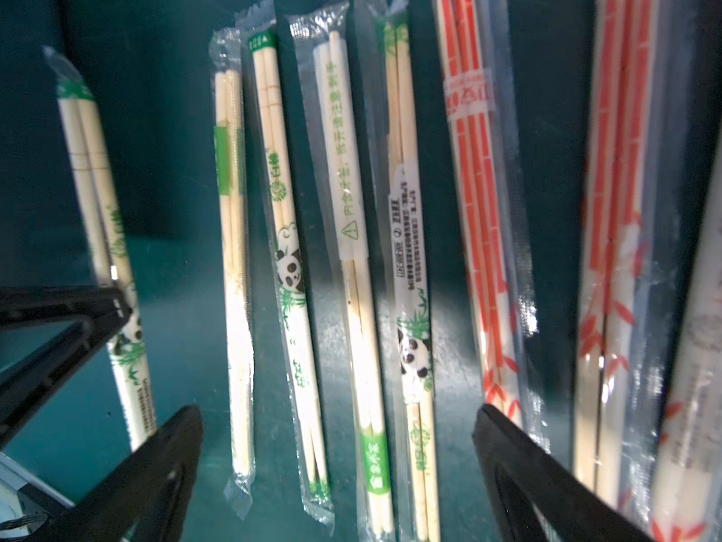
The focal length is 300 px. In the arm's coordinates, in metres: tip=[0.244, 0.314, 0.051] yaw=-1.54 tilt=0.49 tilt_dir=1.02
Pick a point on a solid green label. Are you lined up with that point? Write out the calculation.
Solid green label: at (375, 452)
Spot straight below the gripper: (370, 369)
Gap right in the image ≈ 0.004 m
Gap up in the image ≈ -0.038 m
Image right, in the arm's axes = (cos(yaw), sin(yaw)) = (cos(-1.54), sin(-1.54)) = (0.031, -1.000)
Image up, in the arm's axes = (-sin(yaw), cos(yaw)) = (1.000, 0.031)
Move = gap right × image right + gap up × image up = 0.004 × (0.031, -1.000) + (-0.038) × (1.000, 0.031) = (-0.038, -0.005) m
Goal = tip + move = (0.244, 0.314) + (-0.038, -0.005) = (0.206, 0.309) m
Distance to move = √((-0.038)² + (-0.005)²) = 0.038 m
Lined up (within 0.02 m)? 0.038 ≥ 0.02, so no
